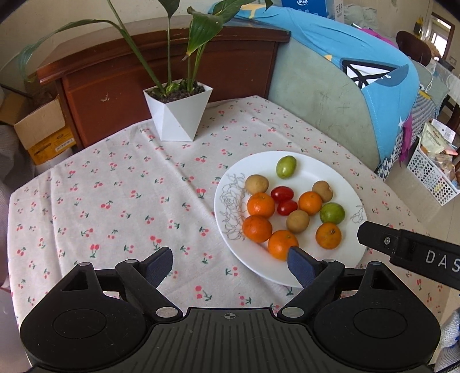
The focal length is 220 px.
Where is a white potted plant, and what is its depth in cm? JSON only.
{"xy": [176, 104], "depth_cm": 27.2}
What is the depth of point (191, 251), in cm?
22.3
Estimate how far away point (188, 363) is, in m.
0.038
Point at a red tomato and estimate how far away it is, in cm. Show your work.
Position in the image: (286, 207)
Edge pixels: (278, 213), (295, 201)
Size in the image = sqrt((295 - 278)^2 + (213 - 201)^2) = 21 px
Physical size ≈ 2.5 cm
Depth = focal length * physical size / size in the image = 220 * 2.5 / 21 = 26.2 cm
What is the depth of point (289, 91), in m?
0.455
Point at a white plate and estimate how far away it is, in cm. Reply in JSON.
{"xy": [230, 198], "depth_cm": 25.7}
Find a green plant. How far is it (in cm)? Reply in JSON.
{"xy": [205, 26], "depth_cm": 12.3}
